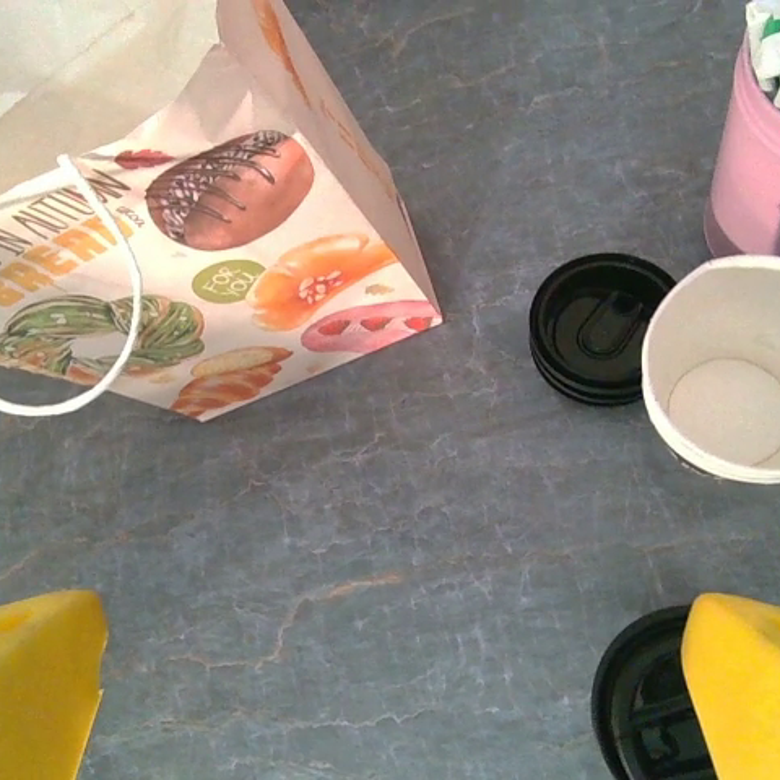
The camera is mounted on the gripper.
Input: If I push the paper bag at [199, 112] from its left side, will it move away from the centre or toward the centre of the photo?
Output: toward the centre
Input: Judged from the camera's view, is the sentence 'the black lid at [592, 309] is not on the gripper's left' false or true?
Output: true
